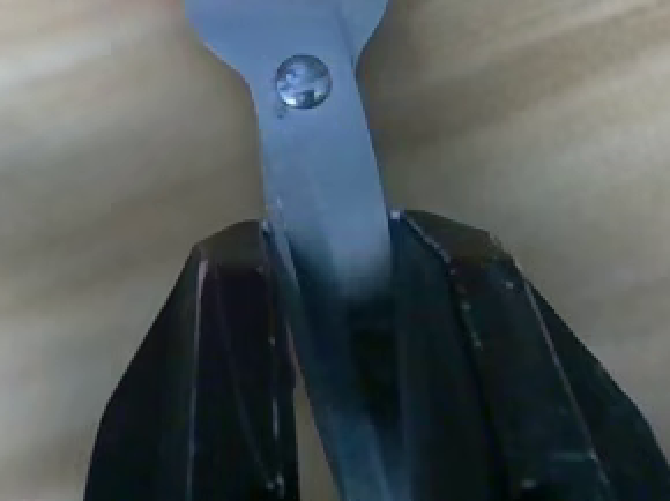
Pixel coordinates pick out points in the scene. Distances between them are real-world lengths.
Please compute the straight-line distance between point (x=195, y=370) and point (x=486, y=248).
Answer: About 1.2 in.
Find the real distance, not the image one, between point (x=28, y=409) and point (x=336, y=241).
Answer: About 1.7 in.
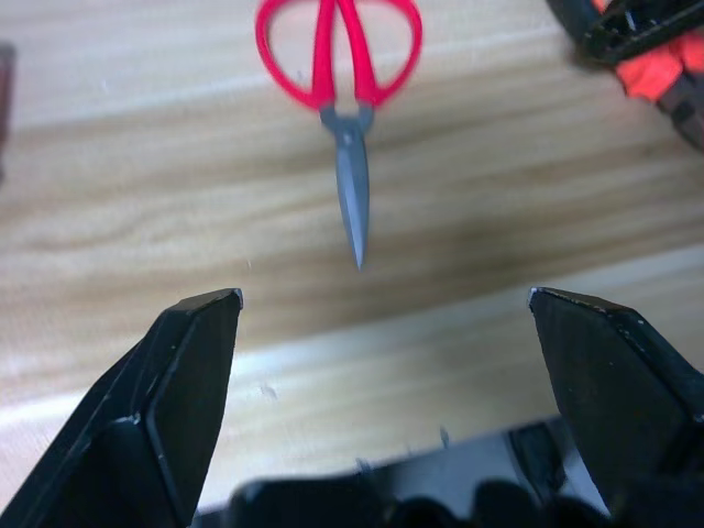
Please compute the straight-line distance between point (x=655, y=405) and point (x=333, y=352).
Answer: About 5.3 in.
Find the real distance, not the image one, between point (x=371, y=217) and point (x=494, y=257).
Answer: About 2.3 in.
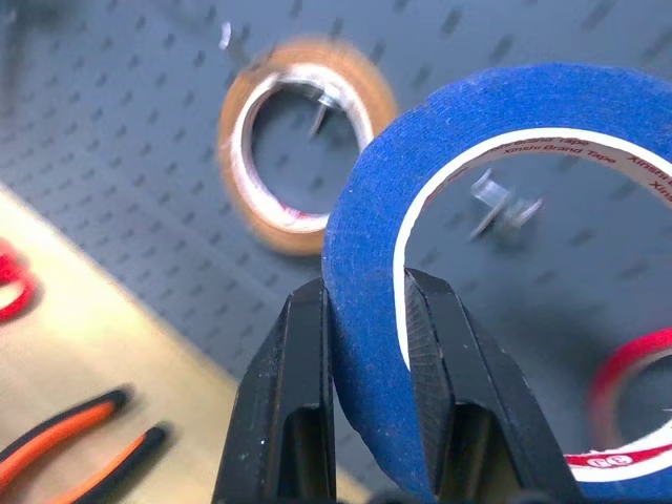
Please compute the straight-line distance between point (x=296, y=104) and point (x=518, y=93).
Answer: About 4.9 in.
Find the real distance, not the image one, between point (x=552, y=97) and point (x=159, y=197).
Answer: About 9.5 in.
